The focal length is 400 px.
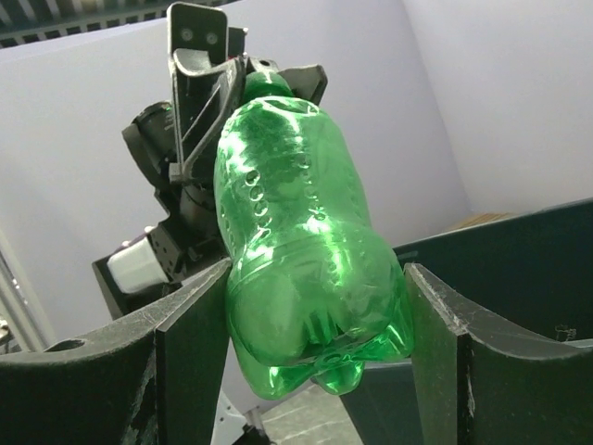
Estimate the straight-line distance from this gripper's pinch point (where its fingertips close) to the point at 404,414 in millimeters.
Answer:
192

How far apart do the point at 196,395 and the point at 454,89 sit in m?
1.007

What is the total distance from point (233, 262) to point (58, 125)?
0.853 m

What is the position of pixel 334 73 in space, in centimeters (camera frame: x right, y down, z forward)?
(9.3, -35.4, 95.1)

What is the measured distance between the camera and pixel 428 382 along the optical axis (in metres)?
0.102

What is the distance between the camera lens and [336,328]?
0.114 meters

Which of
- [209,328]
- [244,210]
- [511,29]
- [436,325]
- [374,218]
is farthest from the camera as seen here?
[374,218]

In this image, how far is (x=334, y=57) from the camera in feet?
3.111

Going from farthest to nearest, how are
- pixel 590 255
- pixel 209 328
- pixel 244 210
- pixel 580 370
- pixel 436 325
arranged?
pixel 590 255 > pixel 244 210 > pixel 209 328 > pixel 436 325 > pixel 580 370

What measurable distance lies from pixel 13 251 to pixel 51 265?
68 millimetres

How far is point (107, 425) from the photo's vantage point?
68 millimetres

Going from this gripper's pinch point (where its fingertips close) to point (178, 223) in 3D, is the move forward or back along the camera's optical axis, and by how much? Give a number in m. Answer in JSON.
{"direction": "forward", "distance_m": 0.225}

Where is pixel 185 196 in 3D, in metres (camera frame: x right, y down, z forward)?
(-0.089, -0.022, 0.338)

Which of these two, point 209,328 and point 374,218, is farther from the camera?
point 374,218

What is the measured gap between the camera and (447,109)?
0.998 metres

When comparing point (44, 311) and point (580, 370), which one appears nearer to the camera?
point (580, 370)

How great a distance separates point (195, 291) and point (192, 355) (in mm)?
18

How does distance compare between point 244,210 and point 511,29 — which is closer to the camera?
point 244,210

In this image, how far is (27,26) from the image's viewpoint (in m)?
3.009

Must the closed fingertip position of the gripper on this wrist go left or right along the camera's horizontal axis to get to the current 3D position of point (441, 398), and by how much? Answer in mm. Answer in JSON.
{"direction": "right", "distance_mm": 23}

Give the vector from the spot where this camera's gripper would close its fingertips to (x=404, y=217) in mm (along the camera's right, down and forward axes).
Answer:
(269, -31, 865)

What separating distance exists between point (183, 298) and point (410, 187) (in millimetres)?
971

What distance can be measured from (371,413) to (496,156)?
0.796 meters

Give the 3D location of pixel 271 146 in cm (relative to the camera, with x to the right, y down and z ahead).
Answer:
(-0.9, -2.9, 15.3)

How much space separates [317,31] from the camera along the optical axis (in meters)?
0.935

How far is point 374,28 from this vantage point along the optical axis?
971mm

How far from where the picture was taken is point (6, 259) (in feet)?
2.691
